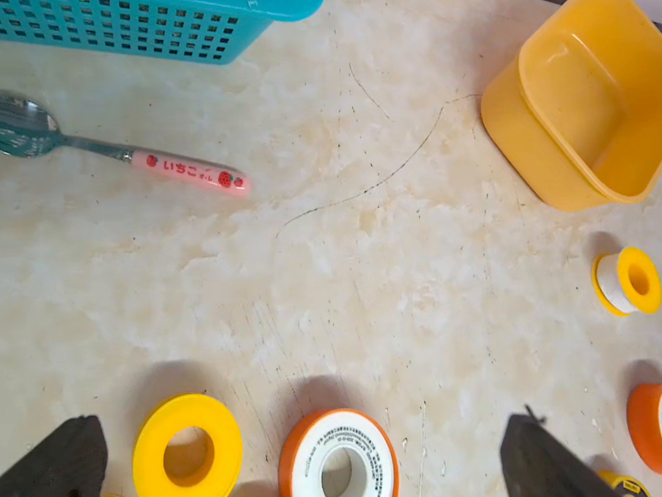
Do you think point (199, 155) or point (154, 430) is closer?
point (154, 430)

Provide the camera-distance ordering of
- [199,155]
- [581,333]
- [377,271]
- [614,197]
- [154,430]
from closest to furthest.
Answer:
1. [154,430]
2. [199,155]
3. [377,271]
4. [614,197]
5. [581,333]

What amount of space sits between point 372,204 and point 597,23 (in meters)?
0.363

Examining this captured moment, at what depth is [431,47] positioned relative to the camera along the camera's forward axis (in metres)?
0.416

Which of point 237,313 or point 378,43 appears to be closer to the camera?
point 237,313

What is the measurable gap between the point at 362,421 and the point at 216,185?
0.170 metres

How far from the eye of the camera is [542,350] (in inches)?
14.95

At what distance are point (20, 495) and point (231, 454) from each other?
185 mm

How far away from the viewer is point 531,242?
1.329 feet

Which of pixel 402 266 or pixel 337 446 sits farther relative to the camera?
pixel 402 266

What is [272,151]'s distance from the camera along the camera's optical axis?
31.9 cm

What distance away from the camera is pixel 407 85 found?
1.284ft

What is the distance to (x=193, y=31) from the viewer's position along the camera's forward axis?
0.835 feet

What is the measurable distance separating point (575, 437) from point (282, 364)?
0.810 ft

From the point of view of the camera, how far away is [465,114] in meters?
0.413

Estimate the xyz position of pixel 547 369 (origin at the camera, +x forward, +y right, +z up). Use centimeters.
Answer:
(37.8, 17.3, -8.9)

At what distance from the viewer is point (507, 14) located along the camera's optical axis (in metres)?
0.480

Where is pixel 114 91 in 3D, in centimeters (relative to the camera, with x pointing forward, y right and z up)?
(27.8, -15.1, 10.2)

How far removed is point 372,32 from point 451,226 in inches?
7.14

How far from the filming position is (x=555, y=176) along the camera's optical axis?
0.389m

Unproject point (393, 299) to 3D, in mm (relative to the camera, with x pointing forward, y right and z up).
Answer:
(334, 46, -34)

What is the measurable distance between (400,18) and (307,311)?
28.5cm

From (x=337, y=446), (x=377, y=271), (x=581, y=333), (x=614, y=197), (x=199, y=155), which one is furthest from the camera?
(x=581, y=333)
